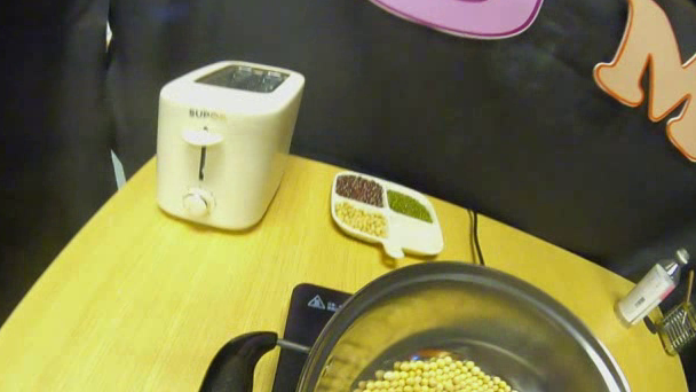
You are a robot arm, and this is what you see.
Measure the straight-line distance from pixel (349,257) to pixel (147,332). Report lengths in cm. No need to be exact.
Roughly 24 cm
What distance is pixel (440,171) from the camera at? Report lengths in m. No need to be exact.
Roughly 0.58 m
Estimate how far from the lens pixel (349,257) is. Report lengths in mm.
Roughly 408 mm
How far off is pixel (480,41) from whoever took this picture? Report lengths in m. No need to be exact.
Roughly 0.45 m
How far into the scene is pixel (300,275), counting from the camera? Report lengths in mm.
Roughly 353 mm
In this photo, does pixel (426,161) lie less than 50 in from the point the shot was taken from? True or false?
True
